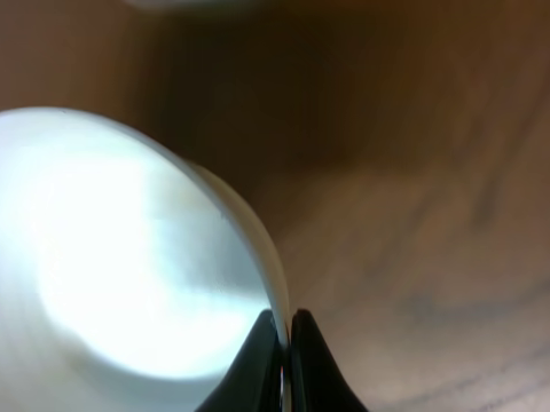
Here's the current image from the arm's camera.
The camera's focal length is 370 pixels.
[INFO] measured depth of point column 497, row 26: 16.0 centimetres
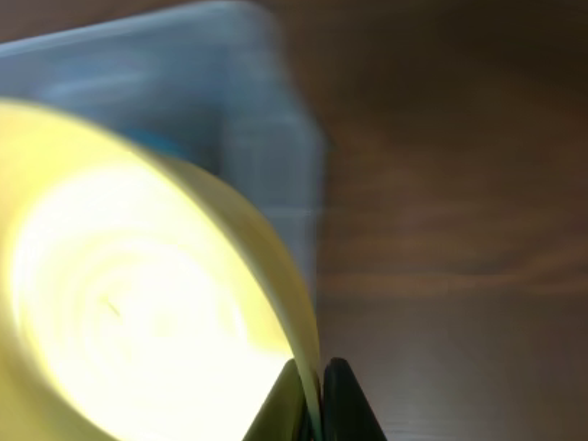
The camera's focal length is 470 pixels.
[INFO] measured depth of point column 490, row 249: 30.5 centimetres
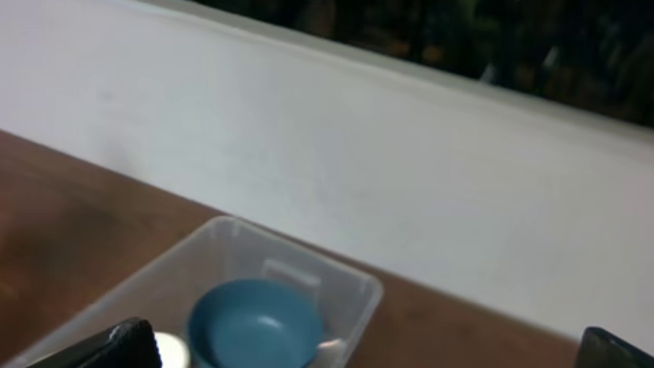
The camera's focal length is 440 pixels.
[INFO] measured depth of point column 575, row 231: 67.9 centimetres
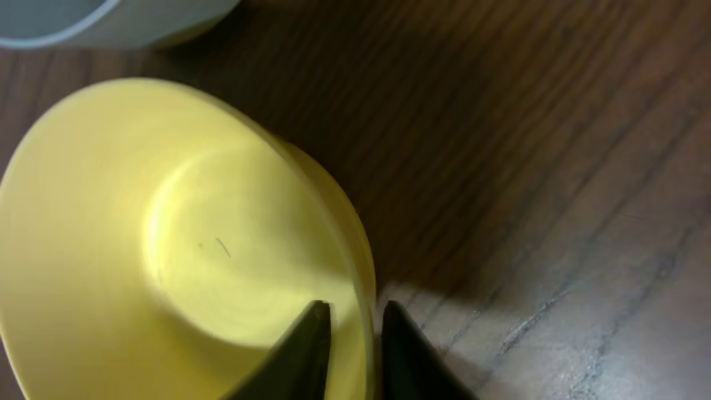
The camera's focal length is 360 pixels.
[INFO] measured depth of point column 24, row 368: 10.7 centimetres
